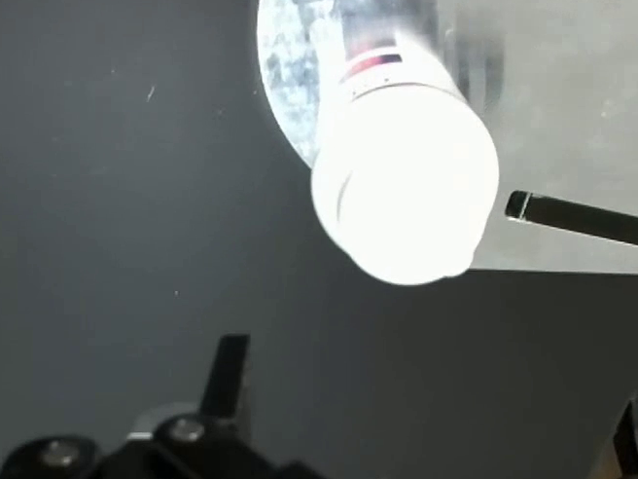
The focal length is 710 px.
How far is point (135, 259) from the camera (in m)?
0.329
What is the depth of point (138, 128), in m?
0.302
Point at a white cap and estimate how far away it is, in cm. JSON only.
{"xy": [409, 193], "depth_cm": 18.9}
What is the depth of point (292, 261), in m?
0.326
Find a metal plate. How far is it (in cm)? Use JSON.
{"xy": [594, 110], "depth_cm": 27.3}
